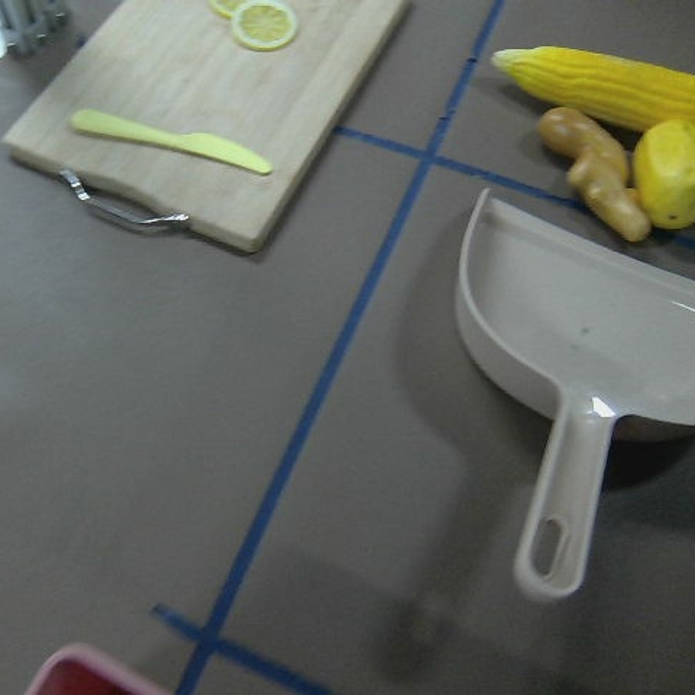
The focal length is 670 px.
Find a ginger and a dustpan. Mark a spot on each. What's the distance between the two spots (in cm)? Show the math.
Ginger: at (600, 173), depth ≈ 52.5 cm
Dustpan: at (600, 339), depth ≈ 48.9 cm
Difference in the image plane ≈ 13.2 cm
Depth difference = 52.5 - 48.9 = 3.6 cm
Straight-line distance = √(difference in the image plane² + depth difference²) = √(13.2² + 3.6²) = 13.7 cm
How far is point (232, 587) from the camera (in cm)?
41.4
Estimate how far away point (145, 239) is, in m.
0.529
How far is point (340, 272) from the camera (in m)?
0.516
